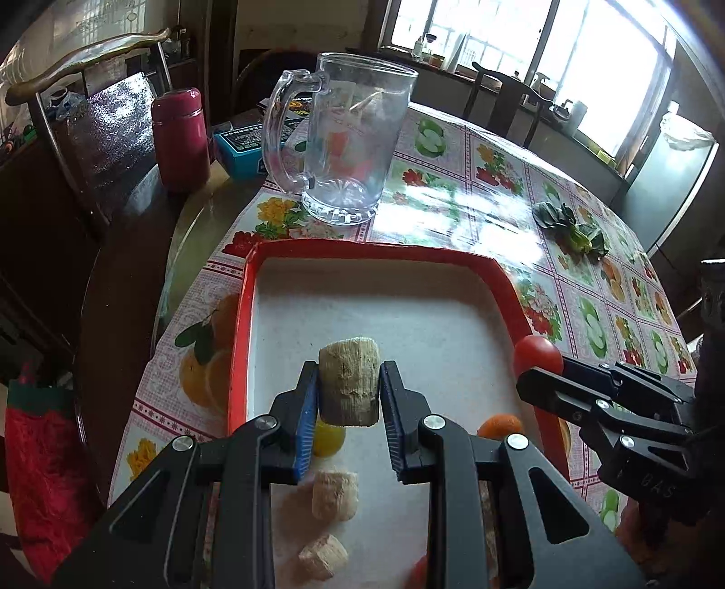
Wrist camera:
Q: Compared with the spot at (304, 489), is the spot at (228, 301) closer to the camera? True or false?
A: False.
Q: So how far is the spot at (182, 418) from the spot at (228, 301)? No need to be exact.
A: About 9 cm.
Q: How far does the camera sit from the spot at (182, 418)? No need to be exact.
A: About 14 cm.
